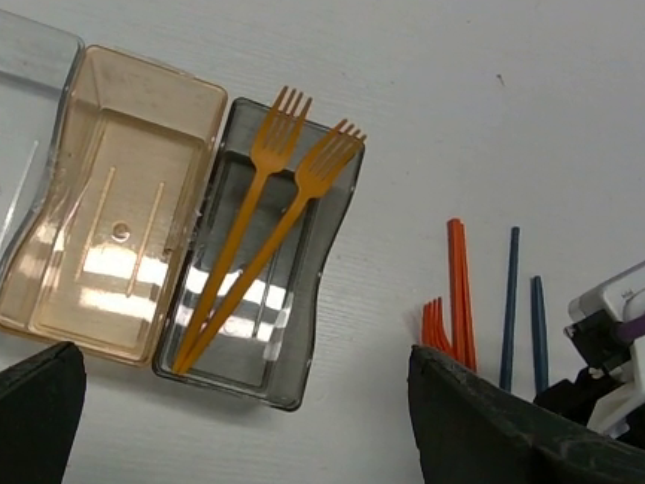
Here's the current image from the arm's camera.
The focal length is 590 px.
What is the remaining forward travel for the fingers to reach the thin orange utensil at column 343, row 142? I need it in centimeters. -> 19.7 centimeters
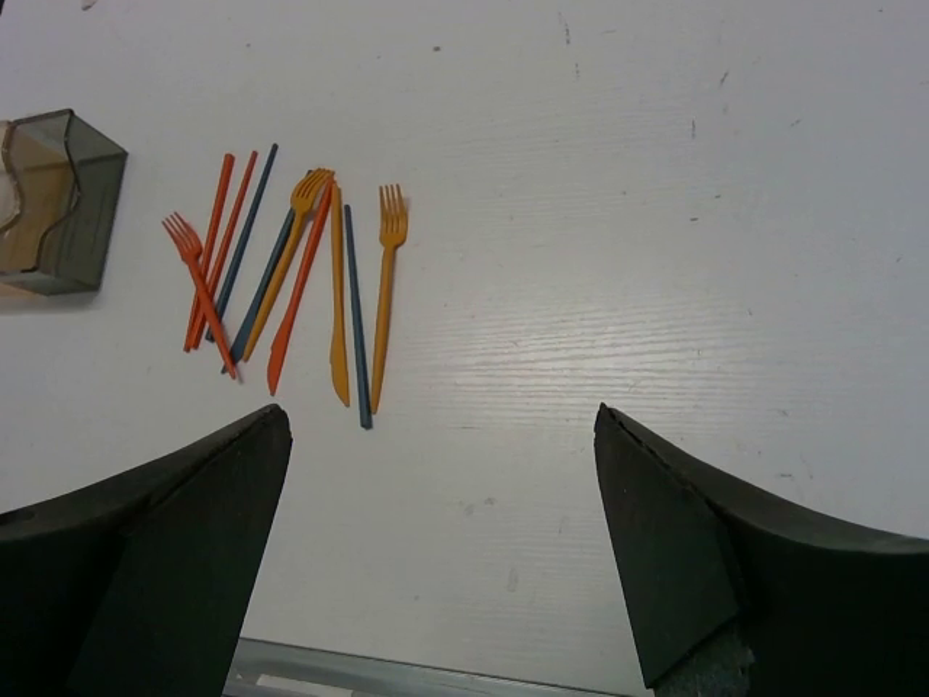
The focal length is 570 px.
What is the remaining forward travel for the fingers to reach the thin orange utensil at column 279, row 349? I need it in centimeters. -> 21.3 centimeters
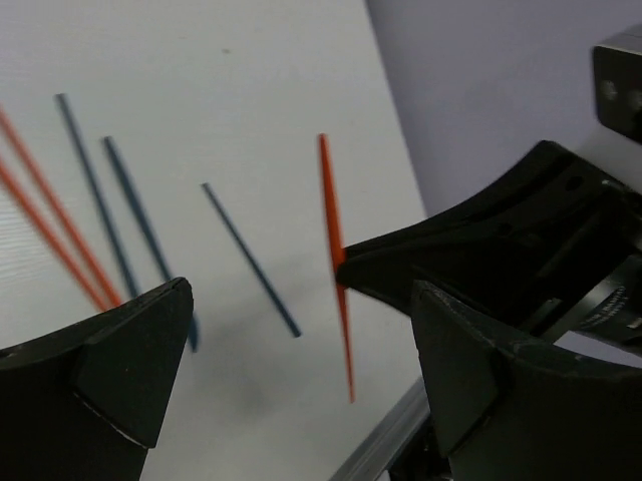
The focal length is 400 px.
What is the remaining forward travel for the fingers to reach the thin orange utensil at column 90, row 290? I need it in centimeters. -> 7.0 centimeters
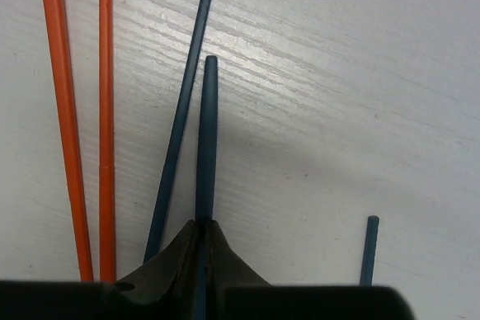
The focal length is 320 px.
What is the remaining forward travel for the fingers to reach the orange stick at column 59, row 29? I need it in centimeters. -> 4.9 centimeters
